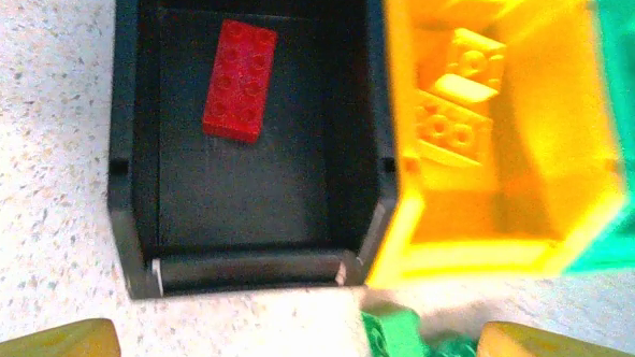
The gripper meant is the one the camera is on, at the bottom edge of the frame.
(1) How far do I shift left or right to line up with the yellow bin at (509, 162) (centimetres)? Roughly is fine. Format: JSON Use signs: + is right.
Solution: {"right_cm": 14}
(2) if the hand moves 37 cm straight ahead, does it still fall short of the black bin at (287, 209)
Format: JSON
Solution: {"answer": false}
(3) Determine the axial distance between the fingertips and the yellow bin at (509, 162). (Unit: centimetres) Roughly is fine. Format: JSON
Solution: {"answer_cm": 18}
